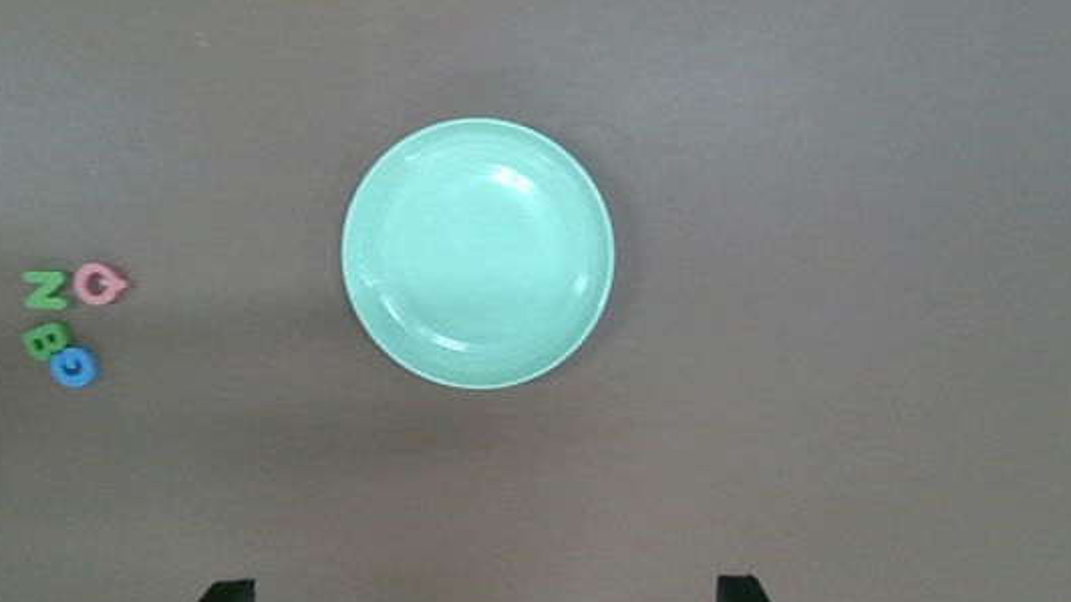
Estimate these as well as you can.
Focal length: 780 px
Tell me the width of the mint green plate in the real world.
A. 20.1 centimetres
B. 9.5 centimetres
A.
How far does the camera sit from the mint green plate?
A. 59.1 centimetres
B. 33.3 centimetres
A.
